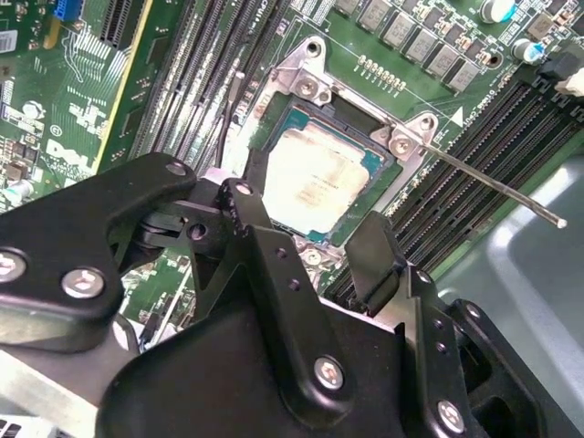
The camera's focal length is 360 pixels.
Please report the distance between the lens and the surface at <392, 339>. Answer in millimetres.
The camera is 90 mm from the surface at <392, 339>.

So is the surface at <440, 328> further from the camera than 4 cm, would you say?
yep

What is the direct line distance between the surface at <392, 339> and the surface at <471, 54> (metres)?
My estimate is 0.113 m.

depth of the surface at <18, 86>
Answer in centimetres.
The depth is 15.3 cm.

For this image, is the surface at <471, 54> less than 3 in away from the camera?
nope

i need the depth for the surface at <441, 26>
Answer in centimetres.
Roughly 13.3 cm from the viewpoint.

